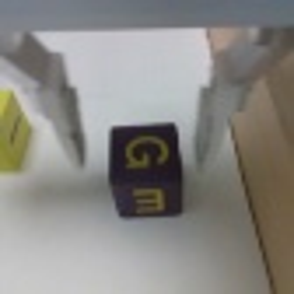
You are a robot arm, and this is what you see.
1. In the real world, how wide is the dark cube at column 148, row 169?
Something like 3.4 cm.
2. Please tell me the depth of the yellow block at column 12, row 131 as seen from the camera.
It's 21.6 cm away.
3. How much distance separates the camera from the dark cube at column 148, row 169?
Close to 17.8 cm.
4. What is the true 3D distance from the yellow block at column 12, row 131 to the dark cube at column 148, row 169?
It's about 9.0 cm.
